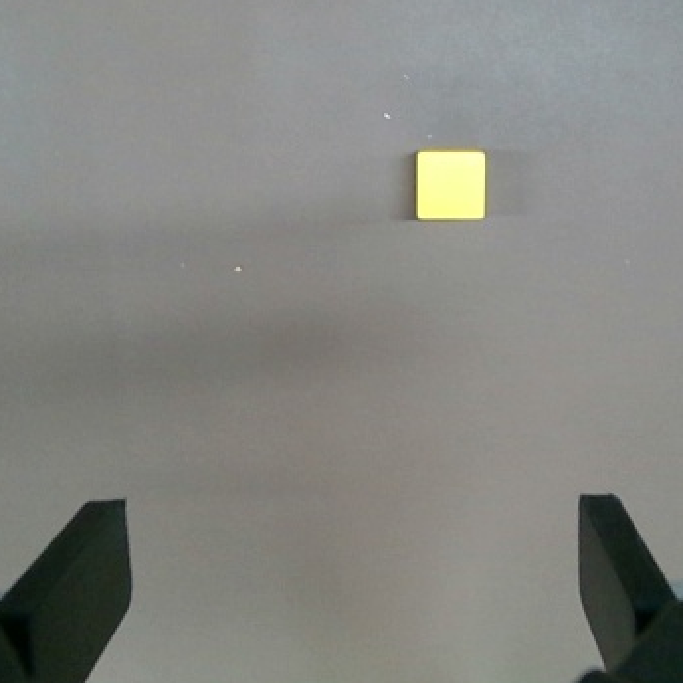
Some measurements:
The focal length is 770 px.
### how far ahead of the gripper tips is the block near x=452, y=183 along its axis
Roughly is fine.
I'd say 16in.

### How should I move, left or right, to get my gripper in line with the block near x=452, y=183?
Looks like right.

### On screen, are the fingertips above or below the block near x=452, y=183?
The fingertips appear below the block near x=452, y=183 in the photo.

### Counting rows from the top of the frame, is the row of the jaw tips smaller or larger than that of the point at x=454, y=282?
The row number is larger for the jaw tips.

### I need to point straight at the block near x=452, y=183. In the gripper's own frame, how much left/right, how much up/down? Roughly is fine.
Move the gripper 2in right and 2in up.

